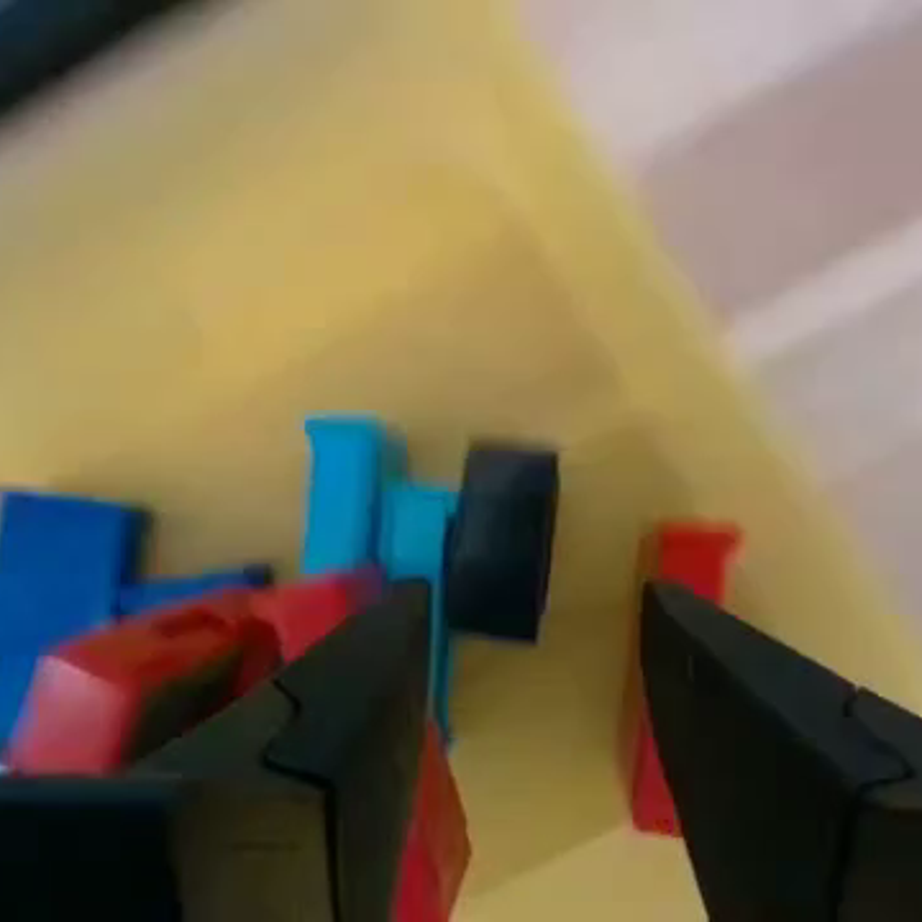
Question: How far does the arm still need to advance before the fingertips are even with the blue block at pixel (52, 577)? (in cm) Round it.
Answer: Projected onto the approach axis, the distance from the fingertips to the blue block at pixel (52, 577) comes to 8 cm.

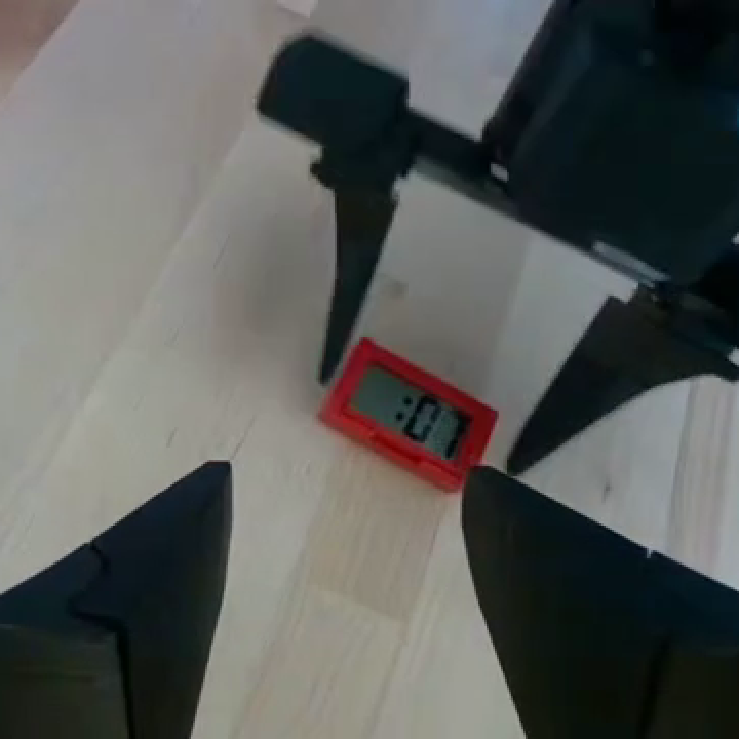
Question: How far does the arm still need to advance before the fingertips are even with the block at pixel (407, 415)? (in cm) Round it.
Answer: Projected onto the approach axis, the distance from the fingertips to the block at pixel (407, 415) comes to 14 cm.

